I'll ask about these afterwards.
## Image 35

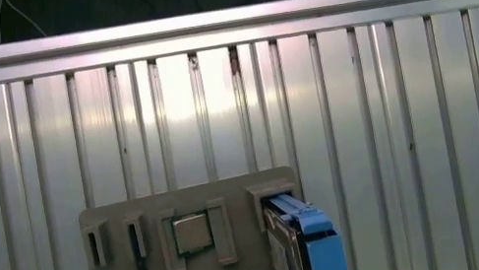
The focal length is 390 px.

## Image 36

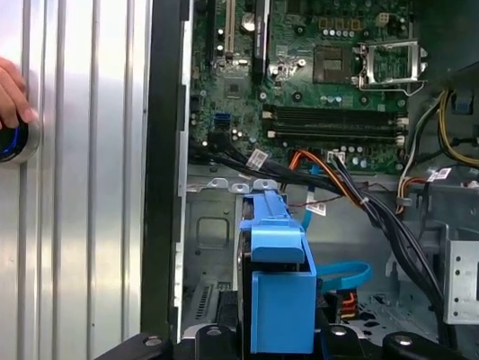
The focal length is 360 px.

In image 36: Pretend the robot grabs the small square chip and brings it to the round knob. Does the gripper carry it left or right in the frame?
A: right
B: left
B
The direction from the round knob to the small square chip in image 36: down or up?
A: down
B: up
B
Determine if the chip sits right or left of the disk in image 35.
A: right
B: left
B
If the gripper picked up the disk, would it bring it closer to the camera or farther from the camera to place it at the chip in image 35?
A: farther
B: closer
A
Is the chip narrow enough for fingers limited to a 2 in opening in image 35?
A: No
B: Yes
B
